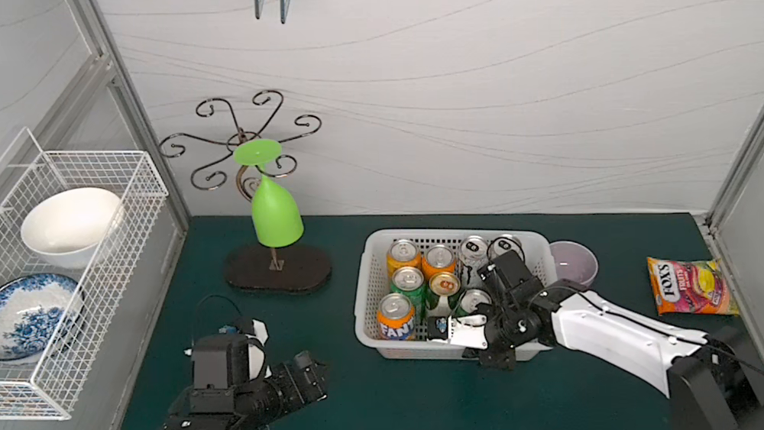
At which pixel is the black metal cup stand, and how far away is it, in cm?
(283, 269), 113.8 cm
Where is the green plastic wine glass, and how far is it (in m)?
(277, 223), 0.955 m
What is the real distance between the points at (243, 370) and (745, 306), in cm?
100.9
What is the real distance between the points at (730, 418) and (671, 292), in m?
0.62
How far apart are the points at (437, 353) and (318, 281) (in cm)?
30.3
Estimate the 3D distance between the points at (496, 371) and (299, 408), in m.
0.29
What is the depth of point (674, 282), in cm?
110.5
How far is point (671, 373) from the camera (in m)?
0.53
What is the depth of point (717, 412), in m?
0.51
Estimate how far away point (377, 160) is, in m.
1.19
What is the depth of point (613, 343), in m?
0.61
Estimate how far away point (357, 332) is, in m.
0.93
